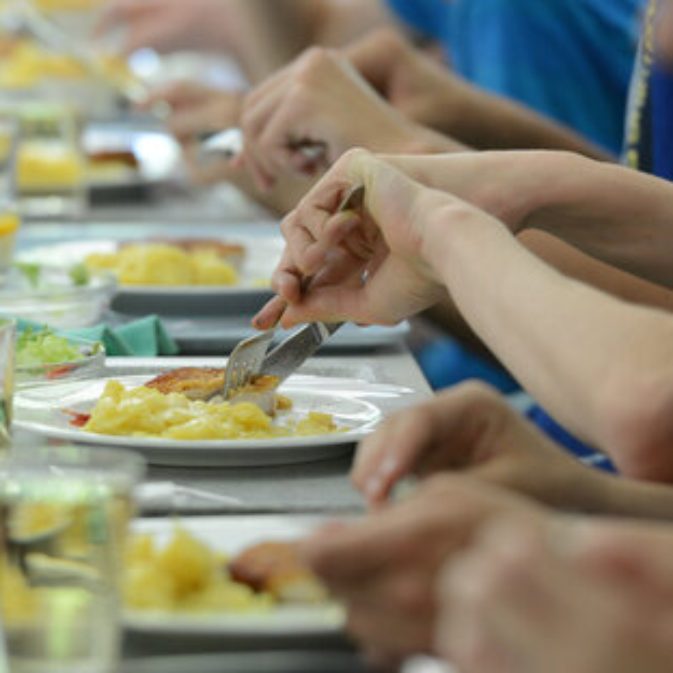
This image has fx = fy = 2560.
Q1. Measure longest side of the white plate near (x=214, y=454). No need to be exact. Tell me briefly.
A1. The maximum extent of the white plate near (x=214, y=454) is roughly 23 cm.

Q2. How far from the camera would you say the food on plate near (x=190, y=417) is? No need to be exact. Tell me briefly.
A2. The estimated depth of the food on plate near (x=190, y=417) from the camera is 154 cm.

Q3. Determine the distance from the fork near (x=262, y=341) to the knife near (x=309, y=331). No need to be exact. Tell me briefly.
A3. The fork near (x=262, y=341) and the knife near (x=309, y=331) sit about 5 cm from each other.

